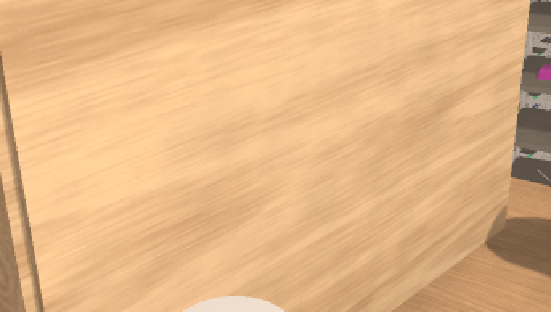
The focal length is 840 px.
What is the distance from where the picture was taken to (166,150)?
35.4 cm

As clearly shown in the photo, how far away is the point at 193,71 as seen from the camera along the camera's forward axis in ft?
1.160

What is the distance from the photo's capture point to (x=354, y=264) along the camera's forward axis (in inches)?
19.26

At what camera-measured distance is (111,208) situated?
0.340 m

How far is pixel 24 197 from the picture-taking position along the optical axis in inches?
12.10

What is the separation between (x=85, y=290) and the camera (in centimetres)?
34.1
